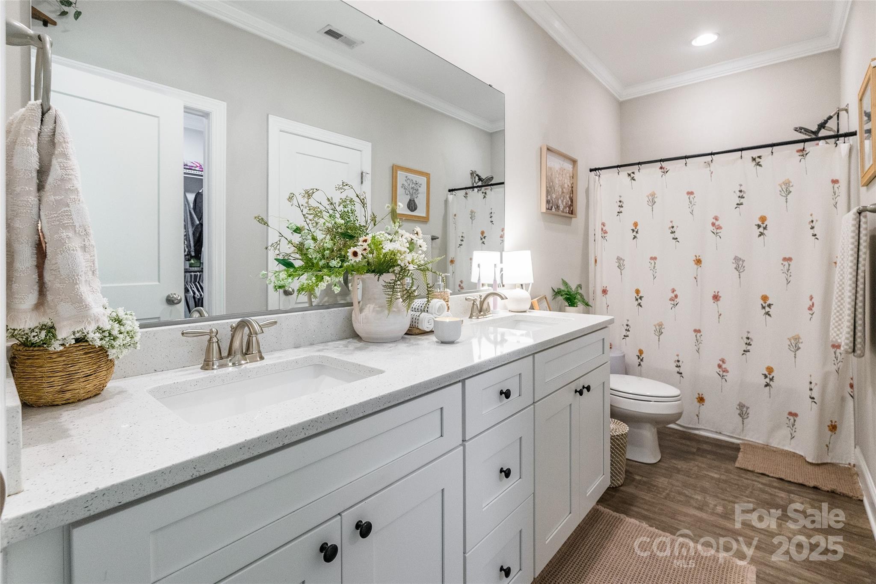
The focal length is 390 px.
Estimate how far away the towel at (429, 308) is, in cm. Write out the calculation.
Endpoints: (412, 303), (447, 311)
Real size ≈ 14.6 cm
Apparent size = √((447 − 412)² + (311 − 303)²) = 36 px
Distance from the camera = focal length × real size ÷ apparent size = 390 × 14.6 ÷ 36 = 158.2 cm
